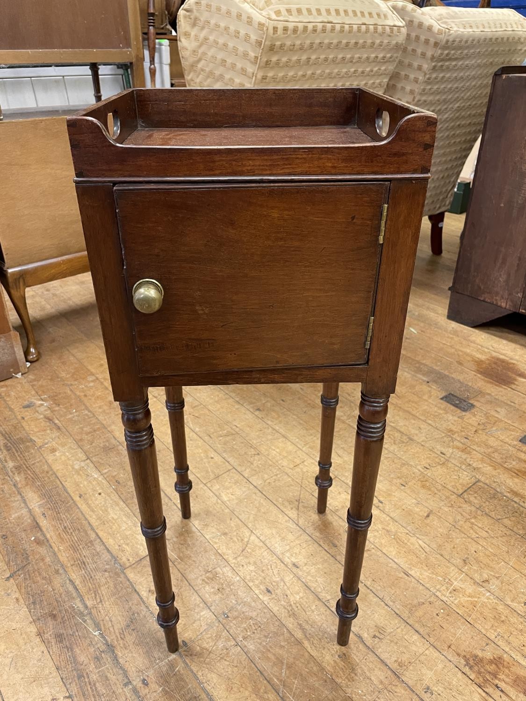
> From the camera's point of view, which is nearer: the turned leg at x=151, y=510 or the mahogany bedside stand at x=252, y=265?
the mahogany bedside stand
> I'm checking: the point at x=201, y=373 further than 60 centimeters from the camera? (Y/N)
Y
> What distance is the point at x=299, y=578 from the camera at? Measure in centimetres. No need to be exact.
roughly 121 centimeters
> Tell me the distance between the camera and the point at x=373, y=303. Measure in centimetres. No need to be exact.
roughly 86 centimeters
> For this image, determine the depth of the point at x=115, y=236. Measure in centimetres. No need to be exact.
roughly 80 centimeters
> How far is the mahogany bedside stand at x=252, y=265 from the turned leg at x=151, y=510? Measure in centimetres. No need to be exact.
roughly 36 centimeters
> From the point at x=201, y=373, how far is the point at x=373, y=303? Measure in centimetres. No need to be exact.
roughly 21 centimeters
